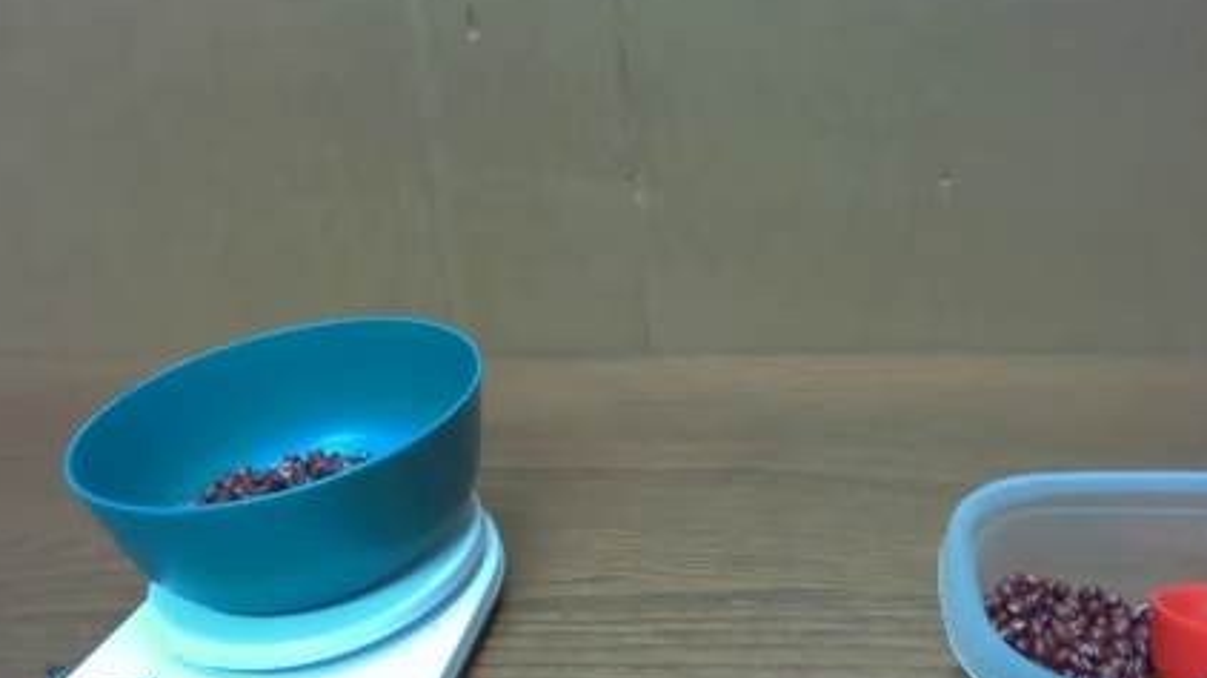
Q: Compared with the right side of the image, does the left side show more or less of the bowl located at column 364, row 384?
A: More
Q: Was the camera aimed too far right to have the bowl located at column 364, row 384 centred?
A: Yes
